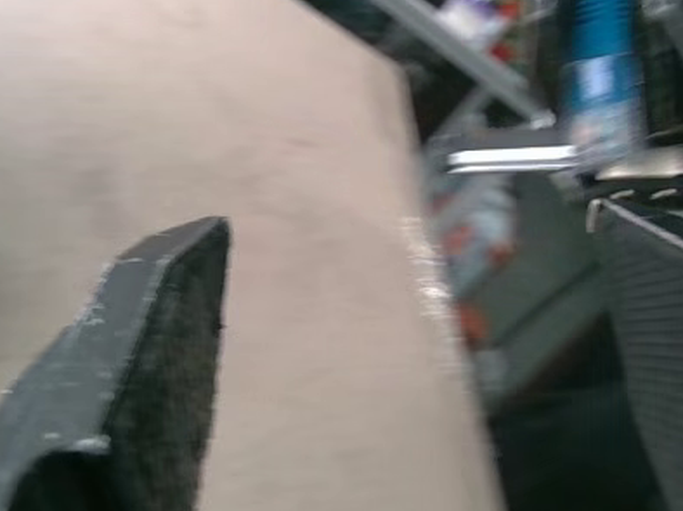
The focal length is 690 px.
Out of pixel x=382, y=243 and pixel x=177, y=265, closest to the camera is pixel x=177, y=265.
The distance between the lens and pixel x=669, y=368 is 7.7 centimeters.
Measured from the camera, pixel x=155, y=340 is 7.0 centimeters away.
